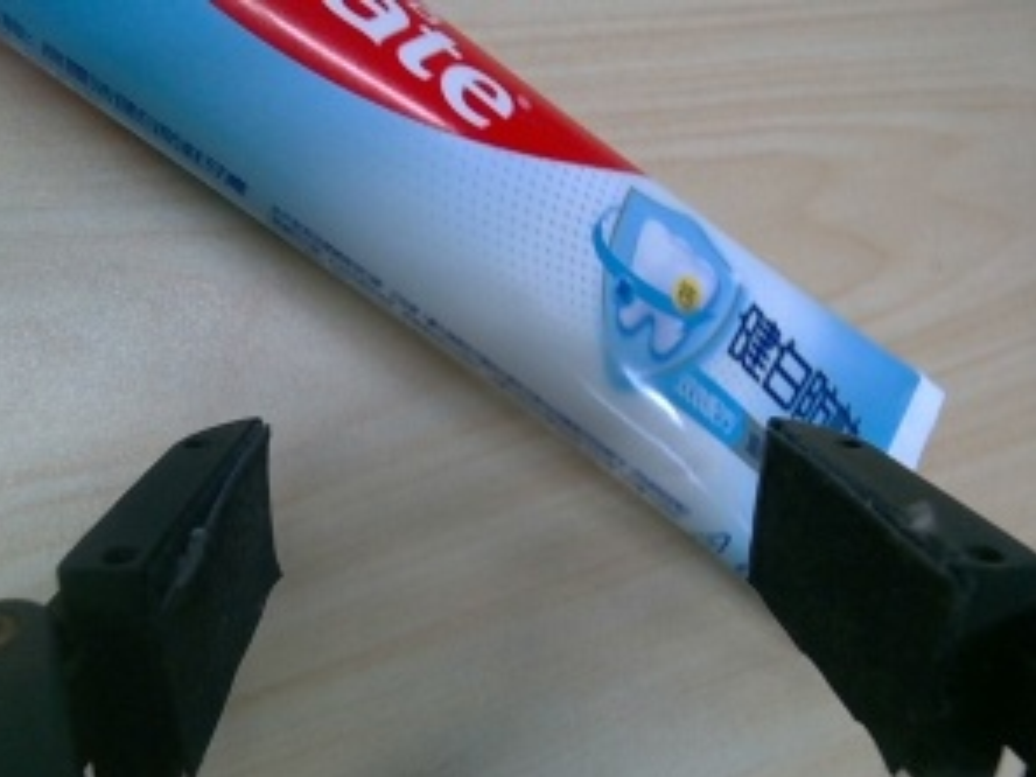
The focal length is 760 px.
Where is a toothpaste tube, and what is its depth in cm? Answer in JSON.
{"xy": [334, 110], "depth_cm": 10.1}
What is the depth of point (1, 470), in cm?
11.2
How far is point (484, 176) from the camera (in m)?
0.11
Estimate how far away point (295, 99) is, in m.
0.10
